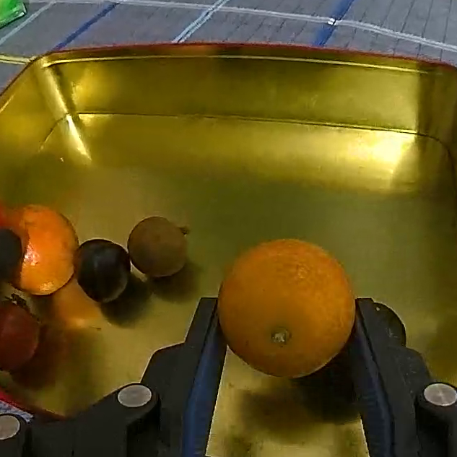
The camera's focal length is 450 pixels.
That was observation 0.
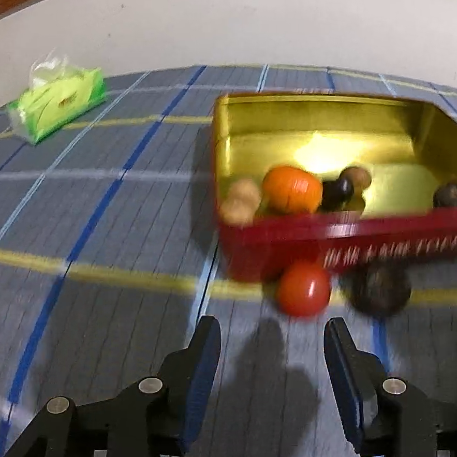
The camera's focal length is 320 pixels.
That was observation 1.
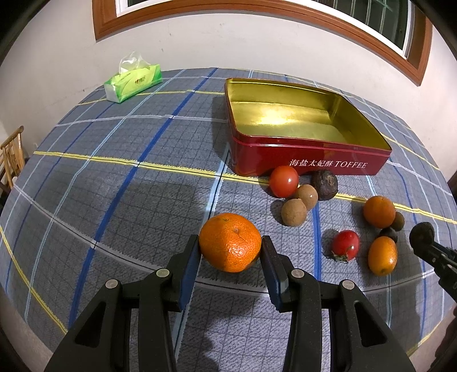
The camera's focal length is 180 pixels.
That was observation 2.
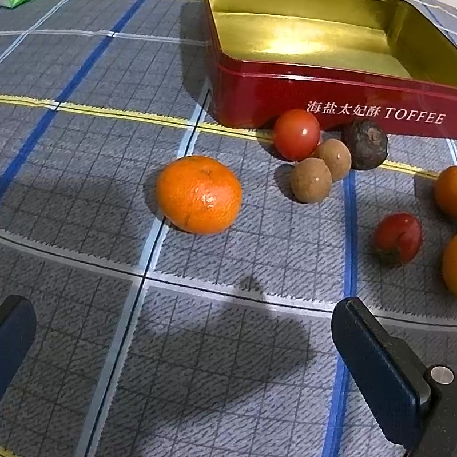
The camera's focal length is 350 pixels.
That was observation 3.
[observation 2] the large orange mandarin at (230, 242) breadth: 3.9 centimetres
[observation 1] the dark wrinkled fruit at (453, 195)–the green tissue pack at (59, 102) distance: 45.7 centimetres
